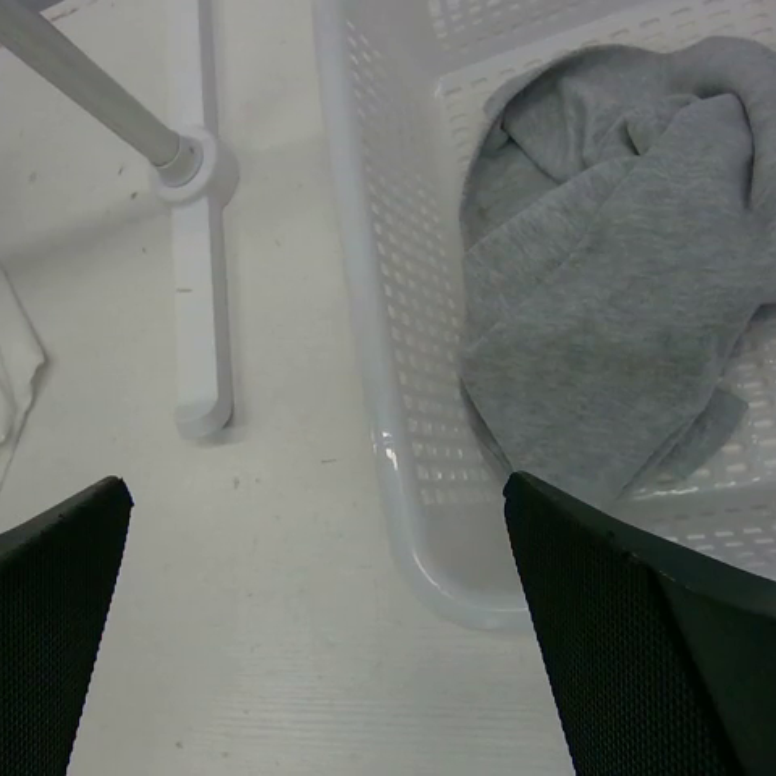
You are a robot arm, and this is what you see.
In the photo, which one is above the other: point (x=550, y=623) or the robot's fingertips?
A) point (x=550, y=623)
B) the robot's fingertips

B

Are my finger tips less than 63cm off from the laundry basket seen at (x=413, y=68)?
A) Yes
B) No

A

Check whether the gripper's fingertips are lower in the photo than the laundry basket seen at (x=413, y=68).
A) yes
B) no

A

